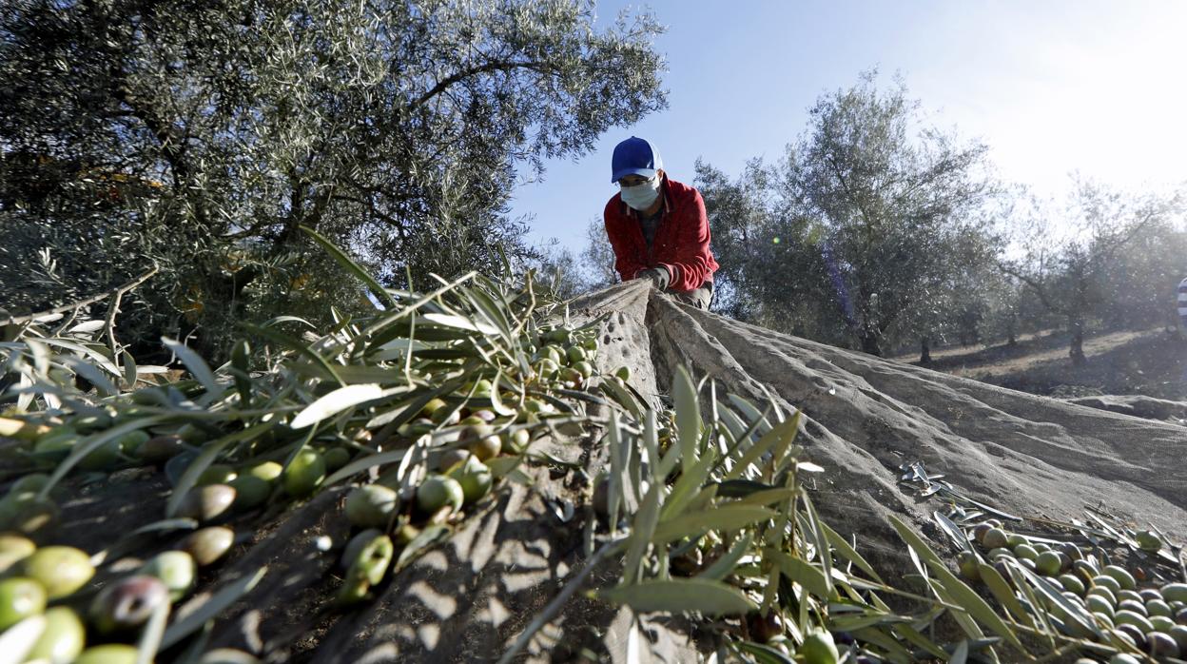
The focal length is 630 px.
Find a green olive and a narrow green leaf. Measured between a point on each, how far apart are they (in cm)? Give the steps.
Green olive: pixel (58, 569), depth ≈ 22.6 cm
Narrow green leaf: pixel (680, 596), depth ≈ 25.4 cm
Offset in the image plane ≈ 22.9 cm
Depth offset = 25.4 - 22.6 = 2.8 cm
Distance = √(offset in the image plane² + depth offset²) = √(22.9² + 2.8²) = 23.1 cm
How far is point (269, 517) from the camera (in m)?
0.299
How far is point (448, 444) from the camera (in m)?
0.343
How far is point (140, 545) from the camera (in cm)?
26.3
